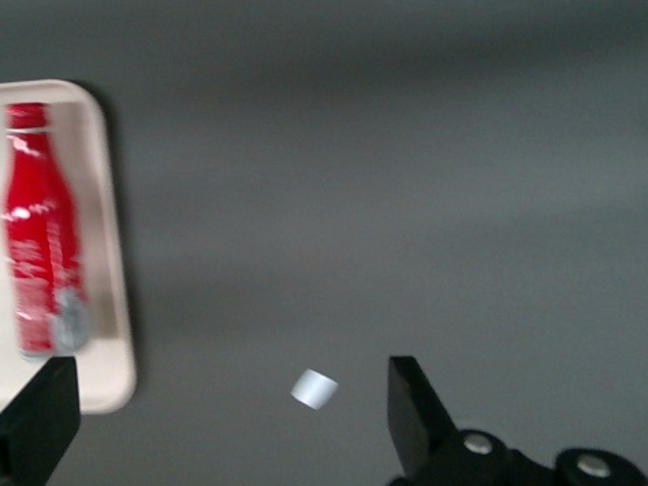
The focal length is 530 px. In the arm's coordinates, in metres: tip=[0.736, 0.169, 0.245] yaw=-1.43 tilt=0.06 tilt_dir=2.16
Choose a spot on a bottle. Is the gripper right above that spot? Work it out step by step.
Bottle: pixel (44, 233)
Going straight down, the gripper lands at: (266, 206)
Error right in the picture ~ -0.152 m
Error up in the picture ~ -0.010 m
Picture right, in the arm's axes = (cos(yaw), sin(yaw)) = (cos(-1.43), sin(-1.43)) = (0.140, -0.990)
Picture up, in the arm's axes = (-sin(yaw), cos(yaw)) = (0.990, 0.140)
Move = error right * picture right + error up * picture up = -0.152 * (0.140, -0.990) + (-0.010) * (0.990, 0.140) = (-0.031, 0.149) m
Target = tip + move = (0.736, 0.169) + (-0.031, 0.149) = (0.705, 0.318) m
Distance to move = sqrt((-0.031)**2 + 0.149**2) = 0.152 m
Lined up (within 0.02 m)? 0.152 >= 0.02, so no
